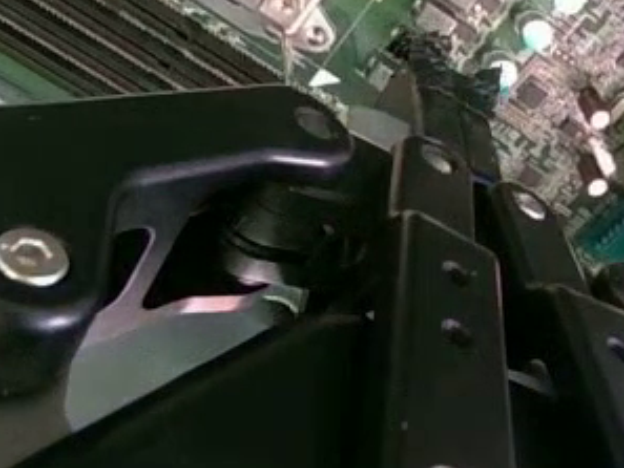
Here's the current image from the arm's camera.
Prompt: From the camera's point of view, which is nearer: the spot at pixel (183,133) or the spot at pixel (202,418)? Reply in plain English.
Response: Looks like the spot at pixel (202,418).

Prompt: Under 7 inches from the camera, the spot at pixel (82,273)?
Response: yep

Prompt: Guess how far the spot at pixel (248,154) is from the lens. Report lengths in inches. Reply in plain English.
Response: Close to 4.0 inches.

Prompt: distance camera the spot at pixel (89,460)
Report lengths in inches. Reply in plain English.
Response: Depth: 2.5 inches.

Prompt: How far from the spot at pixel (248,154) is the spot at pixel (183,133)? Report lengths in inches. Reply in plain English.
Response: I'd say 0.3 inches.

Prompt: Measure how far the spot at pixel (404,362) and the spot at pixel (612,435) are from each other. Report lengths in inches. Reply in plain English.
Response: Roughly 0.8 inches.

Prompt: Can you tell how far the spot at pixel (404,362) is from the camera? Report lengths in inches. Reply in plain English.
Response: Approximately 3.0 inches.

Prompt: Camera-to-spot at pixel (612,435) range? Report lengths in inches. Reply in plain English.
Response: 3.1 inches.

